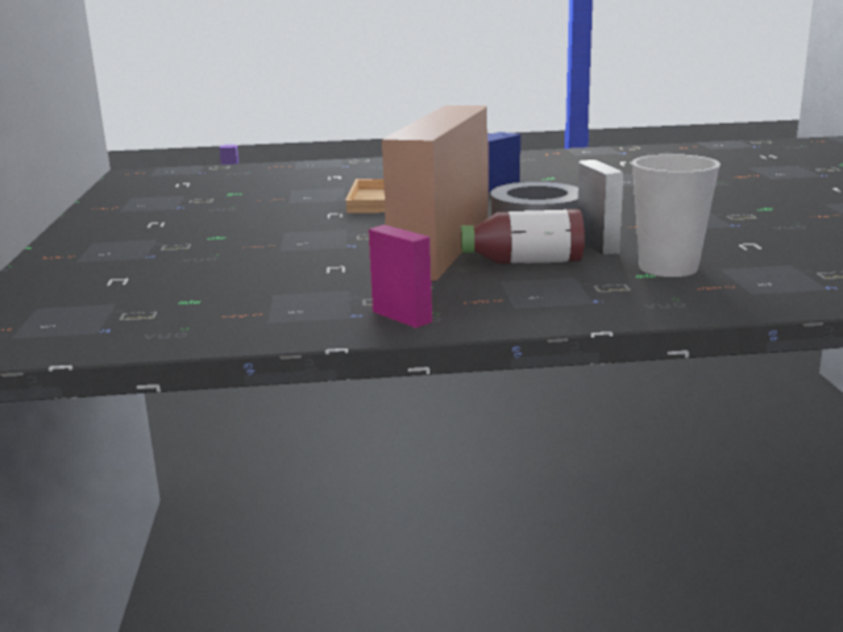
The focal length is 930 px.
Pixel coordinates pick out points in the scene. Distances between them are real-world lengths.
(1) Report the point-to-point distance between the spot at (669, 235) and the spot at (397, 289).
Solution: about 29.8 centimetres
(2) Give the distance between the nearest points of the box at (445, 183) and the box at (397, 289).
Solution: about 8.5 centimetres
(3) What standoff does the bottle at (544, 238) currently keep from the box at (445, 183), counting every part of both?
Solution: about 0.6 centimetres
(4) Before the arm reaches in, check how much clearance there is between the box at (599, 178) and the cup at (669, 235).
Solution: about 2.8 centimetres
